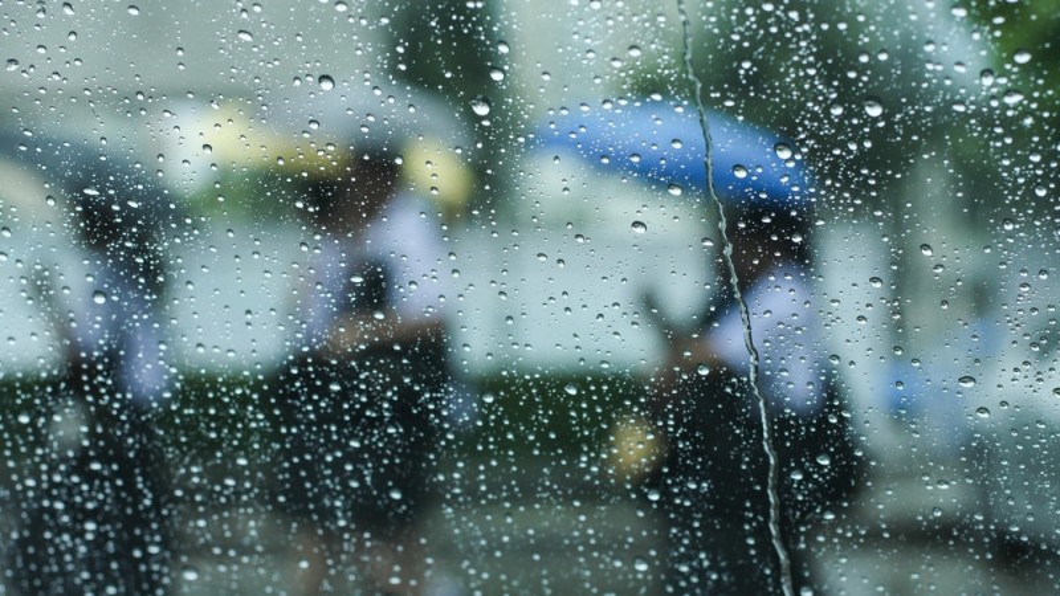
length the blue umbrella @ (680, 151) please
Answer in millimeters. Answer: 950mm
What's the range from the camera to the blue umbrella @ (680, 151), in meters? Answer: 4.813m
